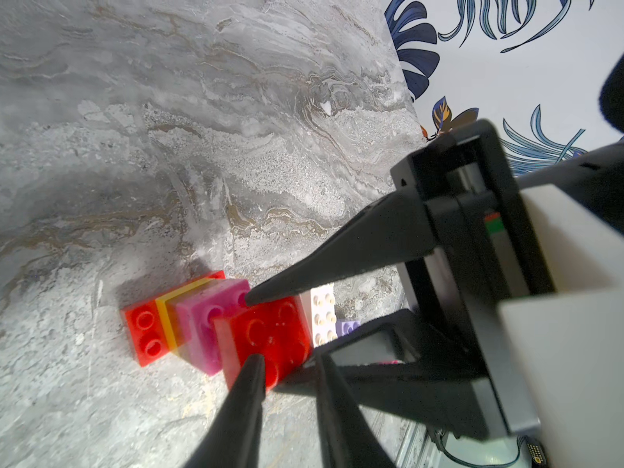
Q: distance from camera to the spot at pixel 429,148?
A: 108 mm
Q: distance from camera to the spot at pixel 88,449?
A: 137 mm
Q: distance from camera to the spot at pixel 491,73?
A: 505 mm
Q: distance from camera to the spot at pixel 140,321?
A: 148 mm
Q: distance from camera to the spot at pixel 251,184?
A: 231 mm
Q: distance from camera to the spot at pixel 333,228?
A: 306 mm
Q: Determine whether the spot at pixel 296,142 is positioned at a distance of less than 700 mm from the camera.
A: yes
